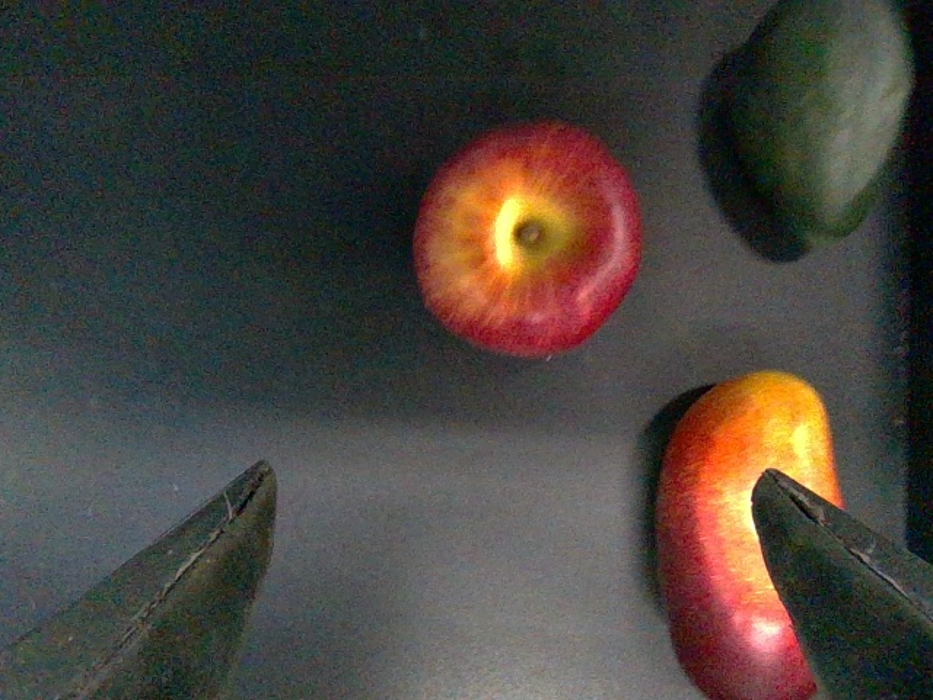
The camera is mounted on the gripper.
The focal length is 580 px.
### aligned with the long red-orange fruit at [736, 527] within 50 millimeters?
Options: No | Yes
No

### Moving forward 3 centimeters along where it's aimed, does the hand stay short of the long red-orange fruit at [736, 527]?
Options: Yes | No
Yes

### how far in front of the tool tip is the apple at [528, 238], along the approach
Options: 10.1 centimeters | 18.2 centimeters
10.1 centimeters

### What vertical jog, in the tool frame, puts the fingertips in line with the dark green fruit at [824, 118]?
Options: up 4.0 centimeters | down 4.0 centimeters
up 4.0 centimeters

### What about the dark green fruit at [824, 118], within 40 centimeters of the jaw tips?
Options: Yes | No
Yes

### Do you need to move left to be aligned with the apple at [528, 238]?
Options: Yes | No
No

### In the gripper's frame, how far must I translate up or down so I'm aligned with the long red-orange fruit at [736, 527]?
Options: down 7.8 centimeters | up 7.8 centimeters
down 7.8 centimeters

